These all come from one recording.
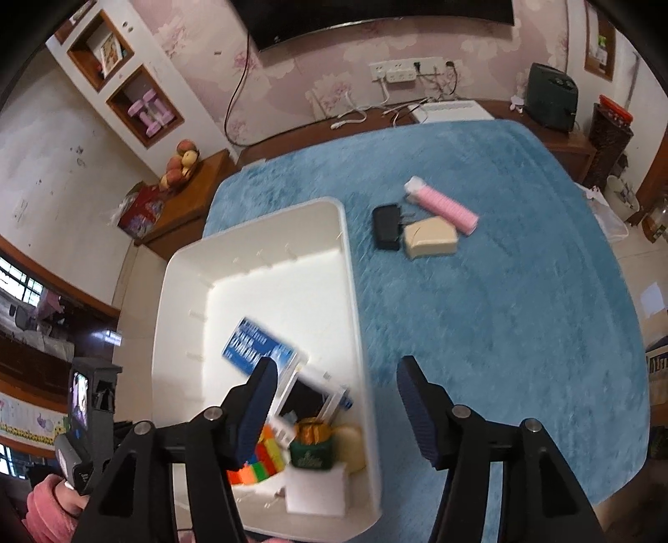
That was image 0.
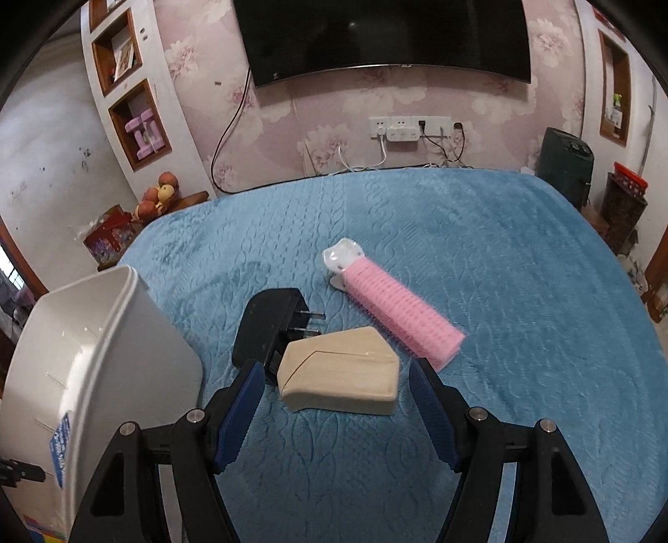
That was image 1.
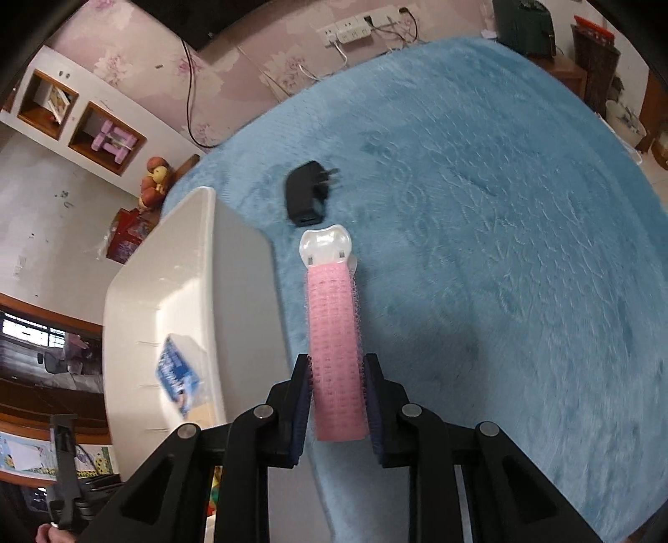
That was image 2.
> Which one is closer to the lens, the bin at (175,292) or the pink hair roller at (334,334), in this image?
pink hair roller
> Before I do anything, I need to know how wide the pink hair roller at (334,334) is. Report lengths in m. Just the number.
0.024
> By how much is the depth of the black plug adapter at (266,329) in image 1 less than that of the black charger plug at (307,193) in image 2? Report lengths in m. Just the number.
0.063
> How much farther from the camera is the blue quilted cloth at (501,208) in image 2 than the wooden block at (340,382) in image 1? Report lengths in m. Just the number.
0.040
